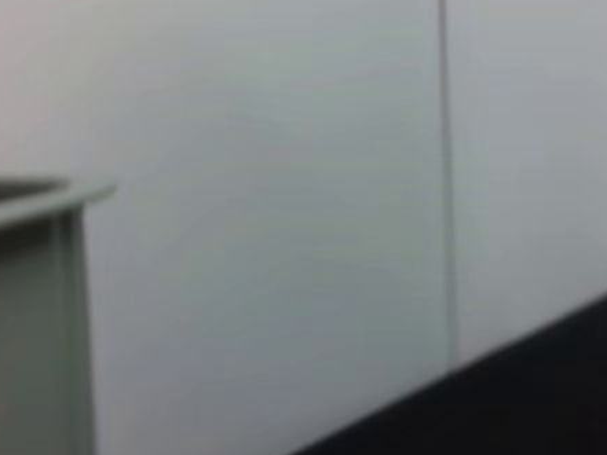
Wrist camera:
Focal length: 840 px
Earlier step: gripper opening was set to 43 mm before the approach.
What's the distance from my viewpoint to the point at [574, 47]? 0.760m
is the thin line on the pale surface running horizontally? No, it runs roughly vertically.
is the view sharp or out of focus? It's out of focus.
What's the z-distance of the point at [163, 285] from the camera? 0.485m
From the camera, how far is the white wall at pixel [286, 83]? 0.528m
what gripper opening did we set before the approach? The gripper opening was set to 43 mm.
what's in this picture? A blurry view of a pale wall or panel with a thin vertical line, a grey-green rimmed object at the left edge and a black area at the lower right.
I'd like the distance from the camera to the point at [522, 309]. 0.771m
